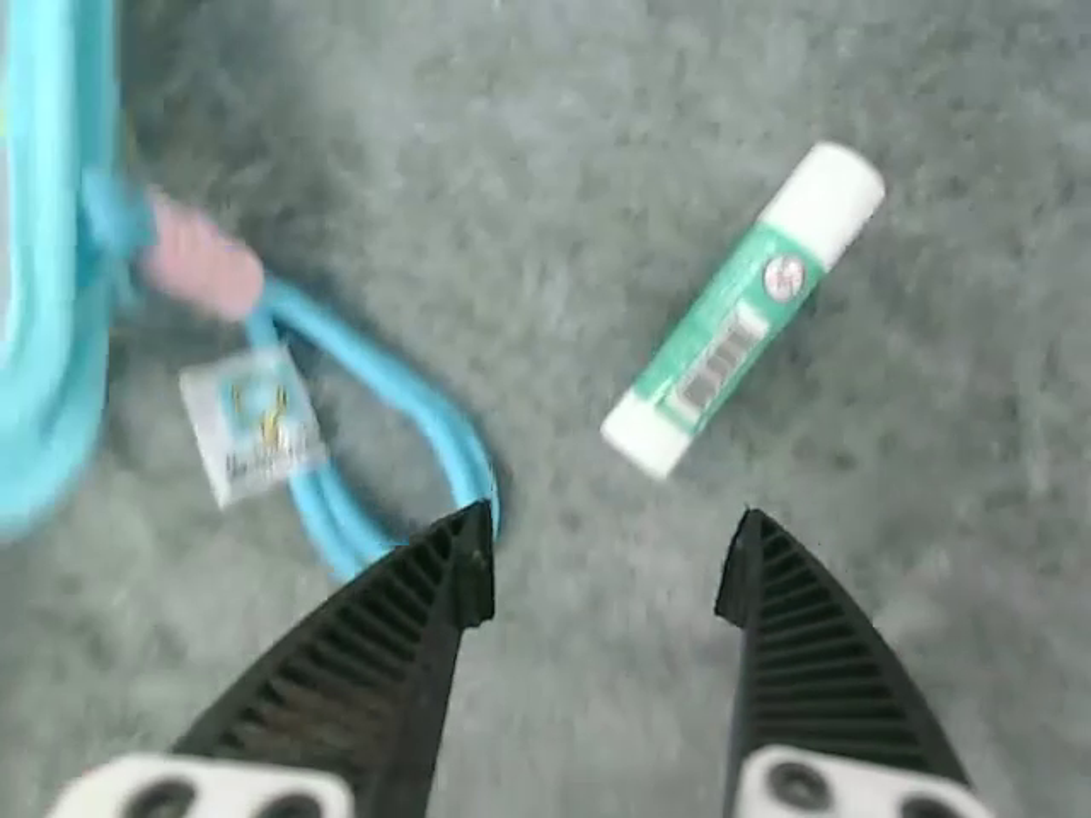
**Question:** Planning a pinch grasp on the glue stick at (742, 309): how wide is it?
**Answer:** 2.0 centimetres

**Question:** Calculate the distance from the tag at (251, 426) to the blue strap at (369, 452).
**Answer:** 3.0 centimetres

